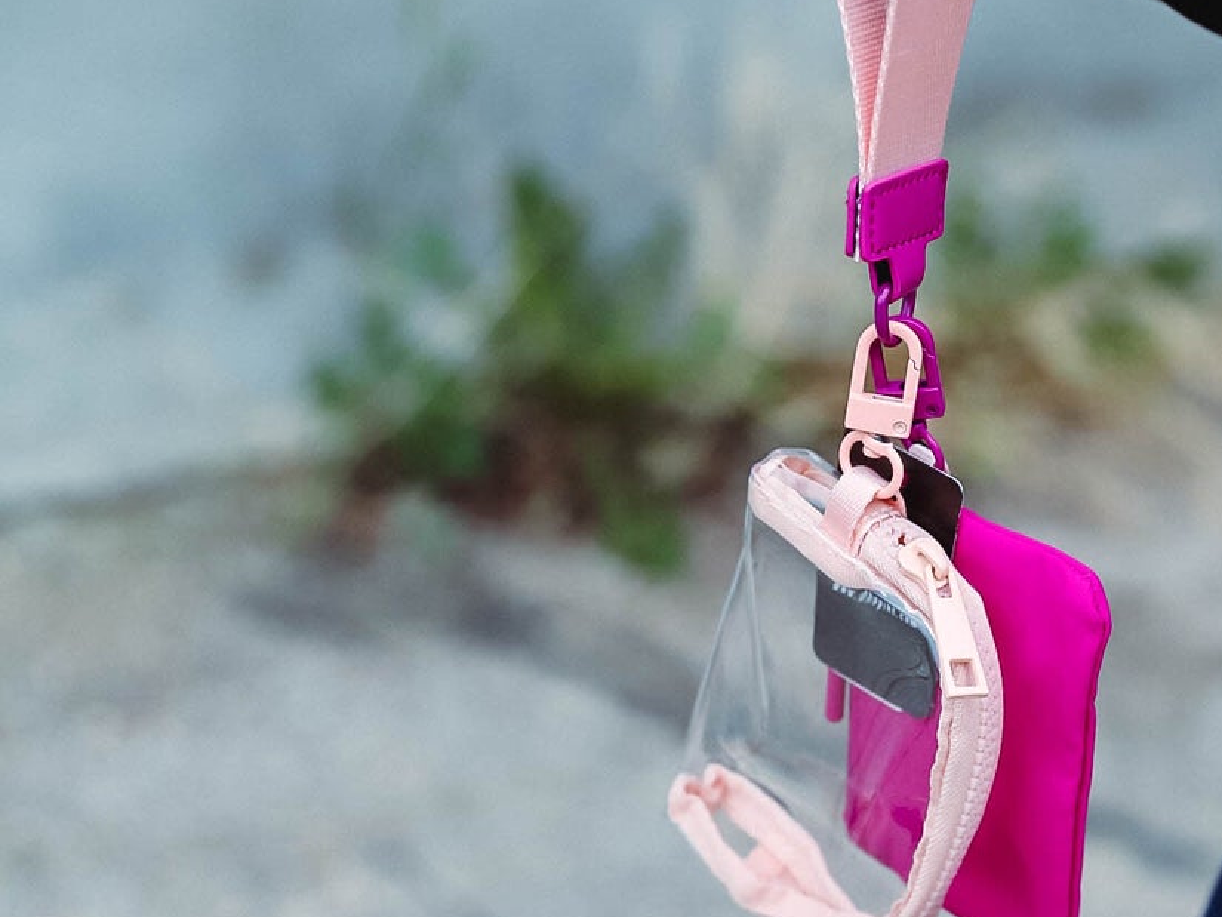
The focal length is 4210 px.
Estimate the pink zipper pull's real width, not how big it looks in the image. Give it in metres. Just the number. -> 0.008
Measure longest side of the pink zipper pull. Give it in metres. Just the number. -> 0.037
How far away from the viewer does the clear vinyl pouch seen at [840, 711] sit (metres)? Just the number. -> 1.021
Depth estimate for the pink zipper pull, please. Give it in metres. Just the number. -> 0.946
